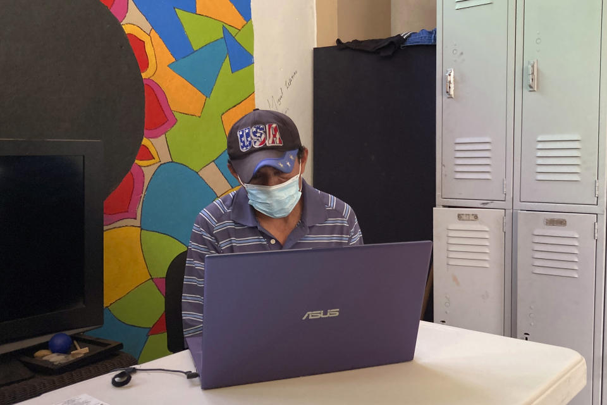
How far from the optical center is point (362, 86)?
123 inches

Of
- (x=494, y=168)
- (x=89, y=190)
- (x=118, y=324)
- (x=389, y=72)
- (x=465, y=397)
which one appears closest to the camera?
(x=465, y=397)

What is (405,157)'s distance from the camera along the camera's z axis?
299 cm

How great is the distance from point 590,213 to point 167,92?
1.84m

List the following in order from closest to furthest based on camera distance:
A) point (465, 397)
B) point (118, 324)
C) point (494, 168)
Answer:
point (465, 397)
point (118, 324)
point (494, 168)

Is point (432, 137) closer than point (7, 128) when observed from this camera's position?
No

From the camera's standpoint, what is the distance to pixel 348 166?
318cm

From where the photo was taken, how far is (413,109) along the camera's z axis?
9.71 feet

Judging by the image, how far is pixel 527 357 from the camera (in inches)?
49.5

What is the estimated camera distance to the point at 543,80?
7.94 feet

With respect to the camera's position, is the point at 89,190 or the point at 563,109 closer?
the point at 89,190

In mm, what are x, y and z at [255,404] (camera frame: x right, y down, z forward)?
(-84, 353, 987)

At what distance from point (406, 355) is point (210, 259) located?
0.51 meters

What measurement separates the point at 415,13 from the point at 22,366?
122 inches

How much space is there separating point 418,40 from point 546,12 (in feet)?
2.23

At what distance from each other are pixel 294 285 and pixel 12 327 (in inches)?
34.9

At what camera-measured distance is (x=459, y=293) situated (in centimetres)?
267

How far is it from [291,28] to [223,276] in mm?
2457

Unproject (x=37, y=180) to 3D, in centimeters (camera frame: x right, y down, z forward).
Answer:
(-70, -6, 149)

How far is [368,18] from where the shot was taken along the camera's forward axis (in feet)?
12.0

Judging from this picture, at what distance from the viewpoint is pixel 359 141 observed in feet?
10.3

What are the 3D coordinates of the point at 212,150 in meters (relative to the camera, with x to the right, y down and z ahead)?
(-0.42, -0.24, 2.62)

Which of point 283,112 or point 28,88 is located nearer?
point 28,88
